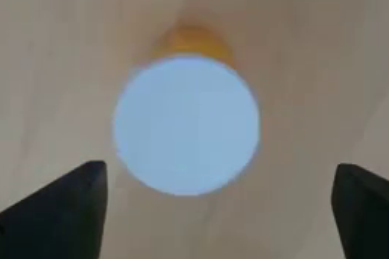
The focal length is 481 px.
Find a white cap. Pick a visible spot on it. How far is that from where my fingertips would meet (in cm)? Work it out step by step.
Where the fingertips would meet: pixel (223, 186), depth ≈ 11.0 cm
White cap: pixel (187, 123), depth ≈ 14.4 cm
Forward = object depth - fingertip depth = 14.4 - 11.0 = 3.4 cm
Right of the fingertips ≈ -0.8 cm
Down from the fingertips ≈ -1.3 cm
Total distance = sqrt(forward^2 + right^2 + down^2) = sqrt(3.4^2 + (-0.8)^2 + (-1.3)^2) = 3.7 cm
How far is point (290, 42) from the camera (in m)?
0.202
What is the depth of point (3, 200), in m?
0.234
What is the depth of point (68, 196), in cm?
8.3
